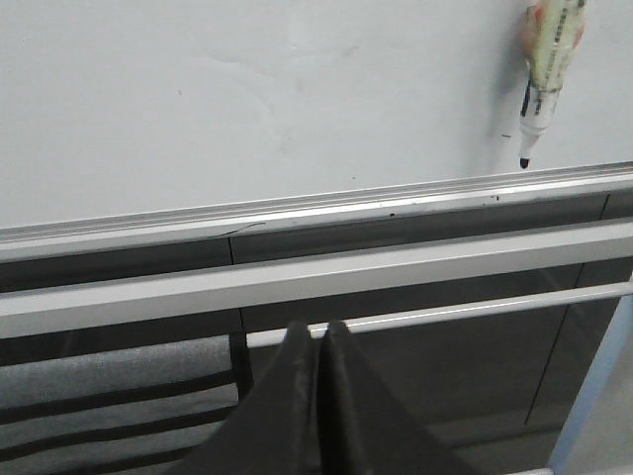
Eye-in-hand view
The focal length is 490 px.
Need the left-right offset of the marker seen at column 555, row 22 wrt the fingertips. (Unit: mm) Positive means right.
+106
Along the gripper's pointing direction, would the marker seen at column 555, row 22 lie beyond a 300 mm advance? (yes/no)
No.
